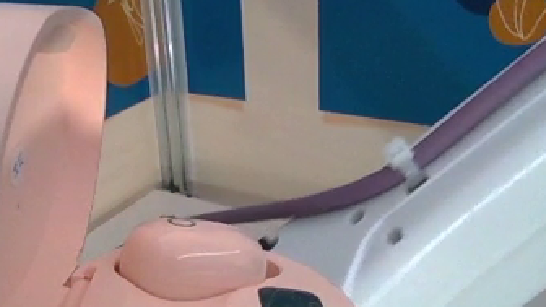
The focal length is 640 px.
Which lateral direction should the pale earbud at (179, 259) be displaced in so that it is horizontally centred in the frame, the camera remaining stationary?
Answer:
right
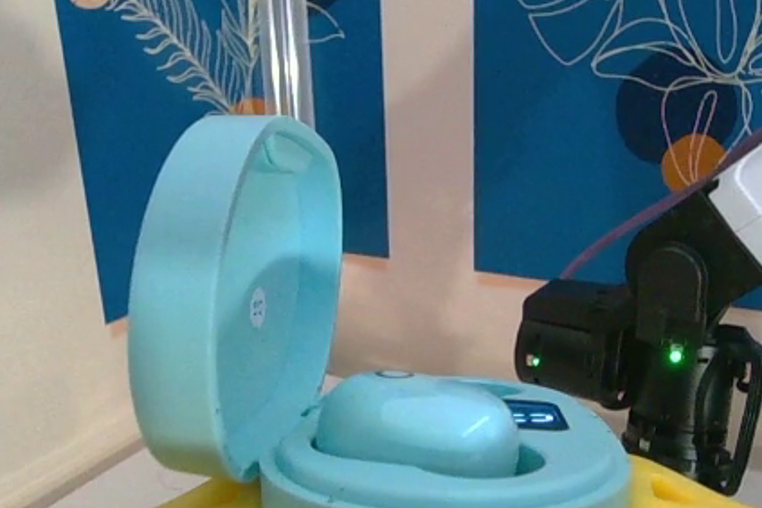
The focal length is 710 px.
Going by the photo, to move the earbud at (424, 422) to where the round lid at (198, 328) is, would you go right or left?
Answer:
left
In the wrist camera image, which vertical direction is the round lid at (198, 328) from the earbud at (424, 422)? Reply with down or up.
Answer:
up
